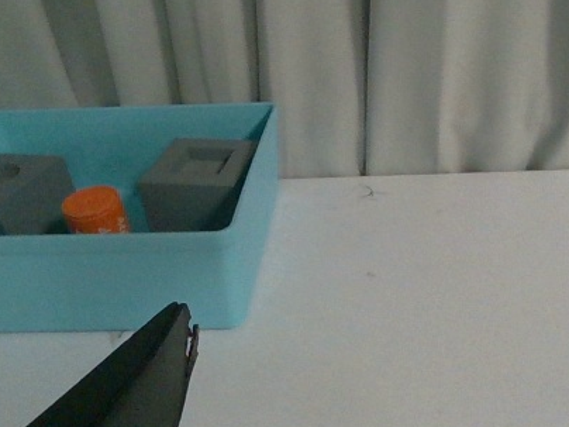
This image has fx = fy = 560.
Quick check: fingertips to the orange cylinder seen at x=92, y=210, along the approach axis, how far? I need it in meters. 0.308 m along the approach axis.
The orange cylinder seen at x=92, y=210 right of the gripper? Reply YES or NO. NO
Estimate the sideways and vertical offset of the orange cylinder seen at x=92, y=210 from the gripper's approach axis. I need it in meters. You'd move 0.224 m to the left and 0.180 m down.
